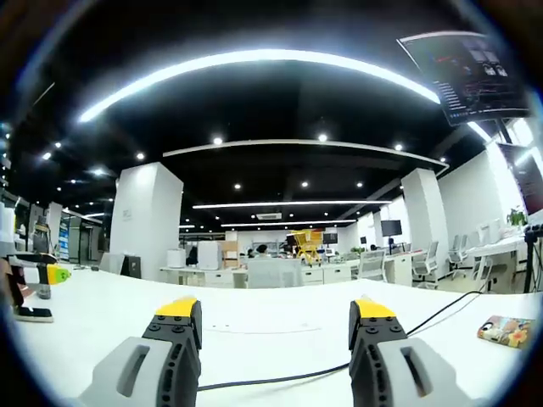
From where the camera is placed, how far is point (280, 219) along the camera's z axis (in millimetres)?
5356

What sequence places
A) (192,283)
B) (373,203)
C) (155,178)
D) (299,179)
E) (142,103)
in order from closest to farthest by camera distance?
(142,103)
(155,178)
(192,283)
(299,179)
(373,203)

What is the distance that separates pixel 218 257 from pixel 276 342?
86.68 inches

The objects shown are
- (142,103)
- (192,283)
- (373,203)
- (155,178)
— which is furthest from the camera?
(373,203)

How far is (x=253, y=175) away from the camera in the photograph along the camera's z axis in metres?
4.142

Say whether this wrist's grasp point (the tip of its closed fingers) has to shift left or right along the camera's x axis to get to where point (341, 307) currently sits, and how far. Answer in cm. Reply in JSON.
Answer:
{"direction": "right", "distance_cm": 20.8}

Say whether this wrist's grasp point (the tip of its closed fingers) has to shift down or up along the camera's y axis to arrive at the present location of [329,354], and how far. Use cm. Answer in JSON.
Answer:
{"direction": "down", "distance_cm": 19.0}

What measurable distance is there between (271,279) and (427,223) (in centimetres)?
340.6

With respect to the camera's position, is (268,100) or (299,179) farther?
(299,179)

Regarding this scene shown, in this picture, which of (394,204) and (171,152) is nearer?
(171,152)

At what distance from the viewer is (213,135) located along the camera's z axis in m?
2.653

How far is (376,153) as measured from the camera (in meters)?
3.087

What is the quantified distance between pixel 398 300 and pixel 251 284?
3.830 ft

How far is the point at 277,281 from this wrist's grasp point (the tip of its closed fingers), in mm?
1382

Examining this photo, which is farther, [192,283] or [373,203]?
[373,203]

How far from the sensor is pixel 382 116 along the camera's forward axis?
209.3 centimetres

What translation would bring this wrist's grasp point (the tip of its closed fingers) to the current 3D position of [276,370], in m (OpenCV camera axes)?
(-0.009, 0.188, 0.077)

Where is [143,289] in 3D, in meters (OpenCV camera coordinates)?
(-0.674, 0.381, 0.685)

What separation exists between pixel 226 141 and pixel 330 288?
283.6 centimetres

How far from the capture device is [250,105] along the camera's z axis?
211.1 centimetres

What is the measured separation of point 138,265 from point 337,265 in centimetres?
286.4

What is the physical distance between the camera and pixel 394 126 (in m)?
2.234

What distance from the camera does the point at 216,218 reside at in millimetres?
5301

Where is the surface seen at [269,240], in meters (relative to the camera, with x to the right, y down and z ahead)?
(-0.152, 0.733, 5.306)

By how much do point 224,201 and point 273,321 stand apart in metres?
5.302

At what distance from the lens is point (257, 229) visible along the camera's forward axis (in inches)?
212.98

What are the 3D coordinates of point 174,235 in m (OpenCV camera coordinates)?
(-1.926, 0.376, 3.060)
